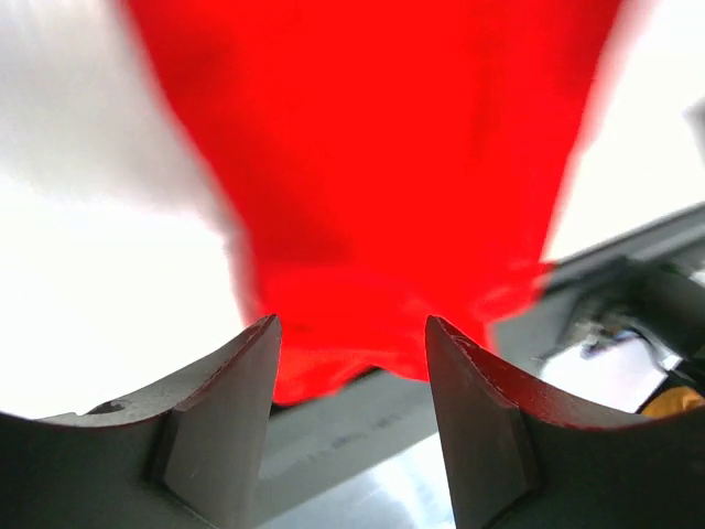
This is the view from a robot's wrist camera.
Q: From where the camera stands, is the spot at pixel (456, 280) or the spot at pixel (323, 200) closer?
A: spot at pixel (323, 200)
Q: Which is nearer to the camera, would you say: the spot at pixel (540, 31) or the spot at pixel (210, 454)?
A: spot at pixel (210, 454)
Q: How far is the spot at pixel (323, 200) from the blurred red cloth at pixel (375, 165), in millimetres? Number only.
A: 26
